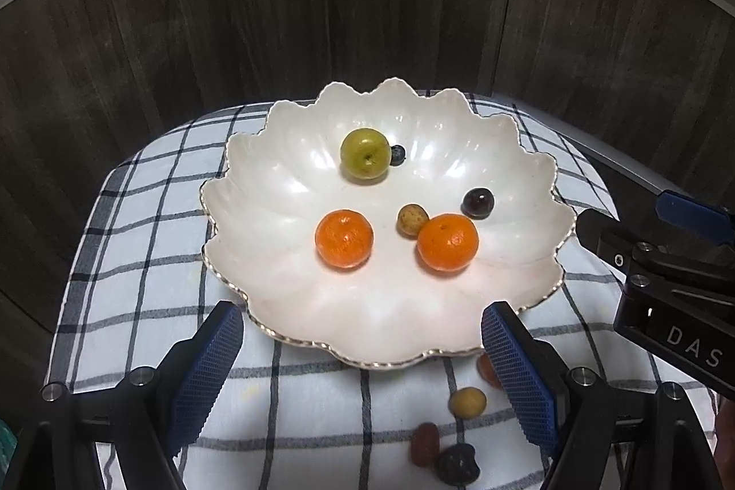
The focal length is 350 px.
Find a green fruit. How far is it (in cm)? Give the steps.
Location: (364, 149)
Edges: (340, 153), (391, 153)
Size in the image = 391 - 340 = 51 px
True size ≈ 4.7 cm
Depth = focal length × true size / size in the image = 350 × 4.7 / 51 = 32.3 cm
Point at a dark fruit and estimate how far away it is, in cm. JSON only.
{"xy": [456, 466], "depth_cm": 16.0}
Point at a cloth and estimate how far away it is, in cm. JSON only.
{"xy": [297, 471], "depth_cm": 17.4}
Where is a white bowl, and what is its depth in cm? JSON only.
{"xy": [389, 313], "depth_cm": 24.8}
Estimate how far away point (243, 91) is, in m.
0.624
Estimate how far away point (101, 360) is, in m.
0.209
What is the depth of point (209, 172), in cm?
35.7
